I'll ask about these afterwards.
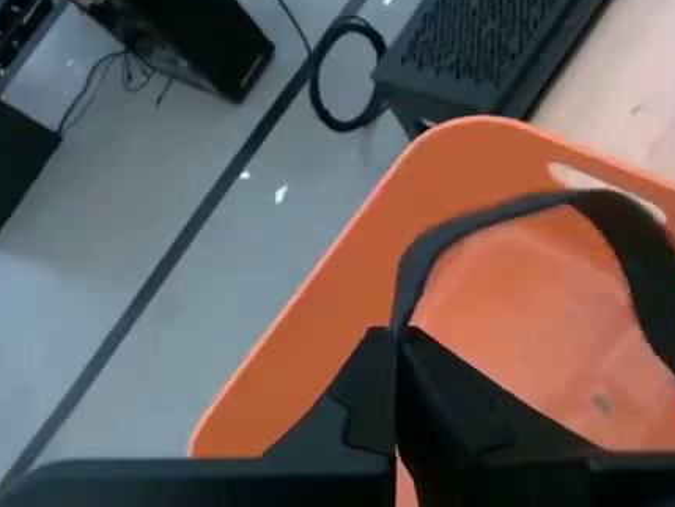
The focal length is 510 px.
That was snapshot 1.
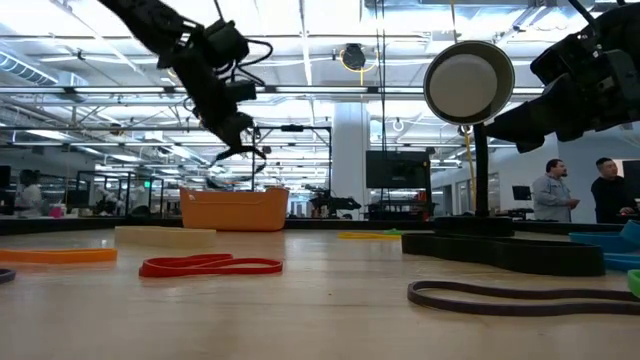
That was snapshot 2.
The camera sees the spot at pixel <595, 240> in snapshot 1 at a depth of 231 millimetres.
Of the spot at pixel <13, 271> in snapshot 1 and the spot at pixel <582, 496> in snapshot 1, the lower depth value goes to the spot at pixel <582, 496> in snapshot 1.
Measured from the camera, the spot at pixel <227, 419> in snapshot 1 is 219 millimetres away.
